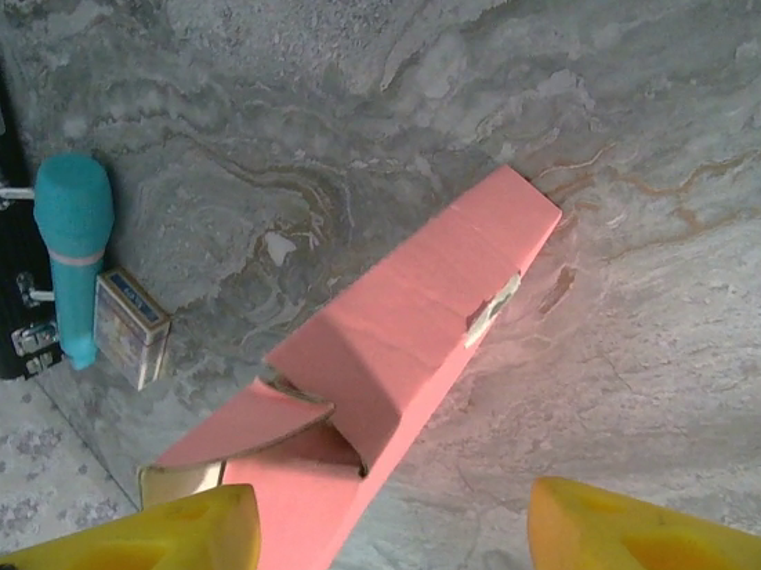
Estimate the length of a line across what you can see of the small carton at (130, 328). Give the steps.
Actual size ≈ 7.5 cm
Opposite edges: (96, 289), (162, 365)
Size in the image = √((162 − 96)² + (365 − 289)²) = 101 px
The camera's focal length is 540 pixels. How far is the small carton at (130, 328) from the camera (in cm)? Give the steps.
Depth = focal length × actual size ÷ size in the image = 540 × 7.5 ÷ 101 = 40.1 cm
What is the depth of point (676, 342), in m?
0.189
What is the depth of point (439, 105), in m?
0.199
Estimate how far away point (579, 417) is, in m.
0.226
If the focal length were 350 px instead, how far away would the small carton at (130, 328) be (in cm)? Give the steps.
Depth = focal length × actual size ÷ size in the image = 350 × 7.5 ÷ 101 = 26.0 cm
